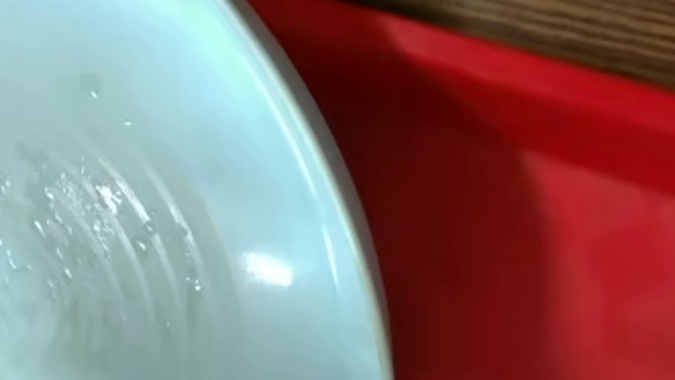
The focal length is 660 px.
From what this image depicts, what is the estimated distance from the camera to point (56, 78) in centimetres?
11.5

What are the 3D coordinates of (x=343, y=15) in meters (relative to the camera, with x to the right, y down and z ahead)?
(0.001, -0.026, 0.101)

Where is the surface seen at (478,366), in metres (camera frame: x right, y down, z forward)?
(0.026, 0.032, 0.119)

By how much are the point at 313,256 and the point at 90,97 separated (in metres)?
0.047

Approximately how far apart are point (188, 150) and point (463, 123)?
0.045 meters

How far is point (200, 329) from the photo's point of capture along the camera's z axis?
0.383ft

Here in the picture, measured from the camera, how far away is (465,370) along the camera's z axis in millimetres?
120

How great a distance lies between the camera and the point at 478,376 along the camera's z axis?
0.392ft

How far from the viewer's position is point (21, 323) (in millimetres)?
137

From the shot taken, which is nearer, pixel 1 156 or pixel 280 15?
pixel 280 15

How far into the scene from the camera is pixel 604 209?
0.105 metres

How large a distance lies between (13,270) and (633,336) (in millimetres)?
119

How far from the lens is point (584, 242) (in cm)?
10.8

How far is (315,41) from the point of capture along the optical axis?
10.7 cm

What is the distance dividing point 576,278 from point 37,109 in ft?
0.321

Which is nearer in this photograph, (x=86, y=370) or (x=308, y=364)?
(x=308, y=364)

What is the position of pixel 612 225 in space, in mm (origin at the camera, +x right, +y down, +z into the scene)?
(45, 6, 105)

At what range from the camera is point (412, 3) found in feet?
0.369

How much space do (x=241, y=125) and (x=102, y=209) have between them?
3.6cm

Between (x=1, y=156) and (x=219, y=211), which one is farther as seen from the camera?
(x=1, y=156)

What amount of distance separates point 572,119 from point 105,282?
87 millimetres
